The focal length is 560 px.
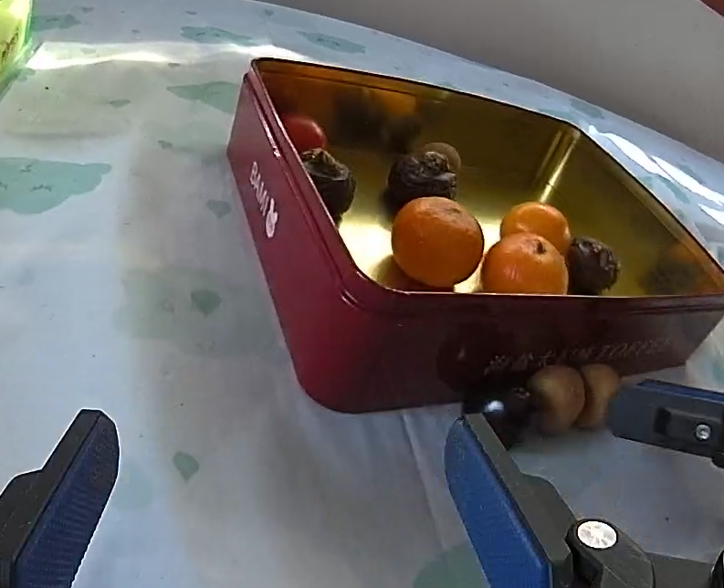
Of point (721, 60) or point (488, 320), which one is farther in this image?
point (721, 60)

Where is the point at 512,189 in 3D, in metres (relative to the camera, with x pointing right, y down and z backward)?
(0.102, -0.068, -0.361)

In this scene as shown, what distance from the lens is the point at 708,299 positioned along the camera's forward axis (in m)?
0.233

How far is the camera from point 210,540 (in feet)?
0.424

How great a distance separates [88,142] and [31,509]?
0.220 meters

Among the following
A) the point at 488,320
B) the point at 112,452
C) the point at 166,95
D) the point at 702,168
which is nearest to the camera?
the point at 112,452

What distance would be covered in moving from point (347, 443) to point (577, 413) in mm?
89

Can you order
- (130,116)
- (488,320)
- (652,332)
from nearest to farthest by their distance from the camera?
(488,320) → (652,332) → (130,116)

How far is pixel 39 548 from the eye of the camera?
0.222 feet

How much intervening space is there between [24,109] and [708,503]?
0.388m

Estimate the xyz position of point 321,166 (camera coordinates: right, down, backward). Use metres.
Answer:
(-0.017, -0.057, -0.247)

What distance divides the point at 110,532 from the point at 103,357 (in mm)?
59

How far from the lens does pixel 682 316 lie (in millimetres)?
230

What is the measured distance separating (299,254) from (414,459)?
7.7 cm

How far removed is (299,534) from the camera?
0.463ft

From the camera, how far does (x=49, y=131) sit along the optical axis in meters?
0.242

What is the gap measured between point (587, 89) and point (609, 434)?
0.705 metres

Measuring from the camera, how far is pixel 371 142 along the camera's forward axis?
1.060 ft

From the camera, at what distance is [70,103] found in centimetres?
26.9

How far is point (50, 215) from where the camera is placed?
19.9 cm

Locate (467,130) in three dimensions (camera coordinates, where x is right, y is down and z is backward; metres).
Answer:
(0.069, -0.102, -0.342)

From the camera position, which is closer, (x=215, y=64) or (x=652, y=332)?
(x=652, y=332)

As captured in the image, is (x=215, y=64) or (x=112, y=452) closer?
(x=112, y=452)
